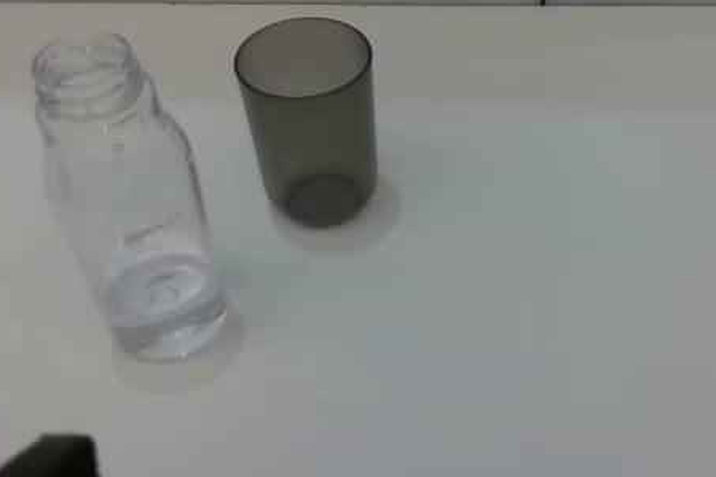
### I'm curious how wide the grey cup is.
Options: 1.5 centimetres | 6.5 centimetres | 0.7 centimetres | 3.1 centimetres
6.5 centimetres

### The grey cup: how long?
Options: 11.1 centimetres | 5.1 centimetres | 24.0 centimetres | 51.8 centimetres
11.1 centimetres

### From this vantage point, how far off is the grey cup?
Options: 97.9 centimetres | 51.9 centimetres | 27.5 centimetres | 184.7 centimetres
51.9 centimetres

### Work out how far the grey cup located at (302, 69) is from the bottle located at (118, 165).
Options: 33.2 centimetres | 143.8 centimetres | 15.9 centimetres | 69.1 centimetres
15.9 centimetres

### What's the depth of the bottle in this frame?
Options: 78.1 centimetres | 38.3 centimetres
38.3 centimetres

